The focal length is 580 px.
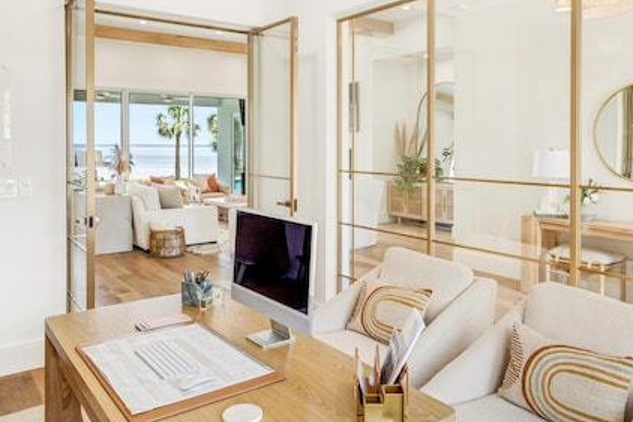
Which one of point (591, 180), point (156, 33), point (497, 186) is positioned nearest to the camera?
point (591, 180)

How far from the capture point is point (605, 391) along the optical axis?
5.91 feet

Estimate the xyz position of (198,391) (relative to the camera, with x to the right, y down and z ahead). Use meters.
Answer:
(-0.31, 0.48, 1.53)

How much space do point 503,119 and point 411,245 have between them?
1022 millimetres

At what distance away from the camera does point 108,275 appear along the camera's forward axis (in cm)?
619

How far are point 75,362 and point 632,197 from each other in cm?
228

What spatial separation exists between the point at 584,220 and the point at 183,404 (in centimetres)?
203

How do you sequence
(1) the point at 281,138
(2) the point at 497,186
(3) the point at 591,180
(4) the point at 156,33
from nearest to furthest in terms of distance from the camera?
(3) the point at 591,180
(2) the point at 497,186
(1) the point at 281,138
(4) the point at 156,33

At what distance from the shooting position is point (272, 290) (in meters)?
1.92

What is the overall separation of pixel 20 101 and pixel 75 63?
1.30ft

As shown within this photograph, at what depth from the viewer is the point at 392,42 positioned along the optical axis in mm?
3743

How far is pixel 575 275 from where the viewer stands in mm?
2671

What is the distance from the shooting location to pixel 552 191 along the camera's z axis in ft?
9.13

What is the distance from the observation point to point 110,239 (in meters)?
7.42

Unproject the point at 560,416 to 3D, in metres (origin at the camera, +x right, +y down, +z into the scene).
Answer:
(0.82, 0.69, 1.89)

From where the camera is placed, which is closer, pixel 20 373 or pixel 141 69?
pixel 20 373

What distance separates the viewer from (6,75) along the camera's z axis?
3429 millimetres

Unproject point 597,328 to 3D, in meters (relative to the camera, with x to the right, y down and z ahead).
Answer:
(0.99, 0.41, 2.00)

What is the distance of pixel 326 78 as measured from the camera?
4114 millimetres

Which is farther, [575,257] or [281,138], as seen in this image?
[281,138]

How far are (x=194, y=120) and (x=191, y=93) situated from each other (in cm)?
83

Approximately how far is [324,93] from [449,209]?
133 cm

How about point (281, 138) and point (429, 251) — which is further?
point (281, 138)
